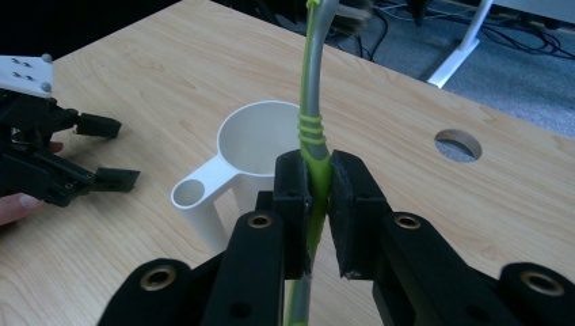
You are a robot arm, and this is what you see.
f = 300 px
Looking through the camera, the spoon located at (312,128) is about 9.3 cm away.
Taking depth into account, the spoon located at (312,128) and the cup located at (251,147) are 16.6 cm apart.
The depth of the point at (396,124) is 34.9 cm.
The cup located at (251,147) sits 25.4 cm from the camera.
The distance from the point at (497,169) to the point at (292,15) is 163.3 cm.
Between the point at (292,15) and the point at (415,173), the nearer to the camera turns out to be the point at (415,173).
Depth-wise, of the point at (174,121) and the point at (497,169), the nearer is the point at (497,169).
